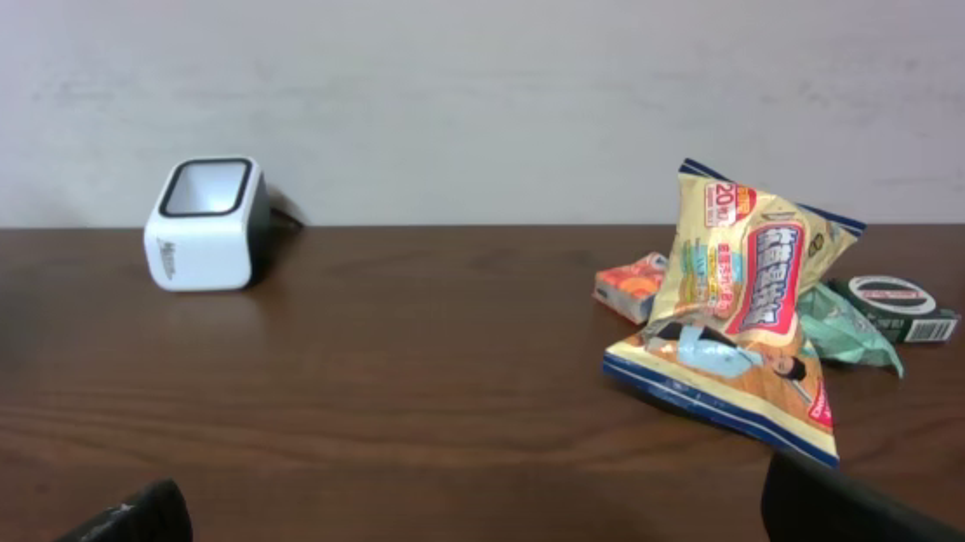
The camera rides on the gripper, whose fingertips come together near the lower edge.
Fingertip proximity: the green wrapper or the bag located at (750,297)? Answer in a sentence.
The closer one is the bag.
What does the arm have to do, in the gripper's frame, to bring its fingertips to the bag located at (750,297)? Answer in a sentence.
Shift 181 mm right, 68 mm down and 254 mm forward.
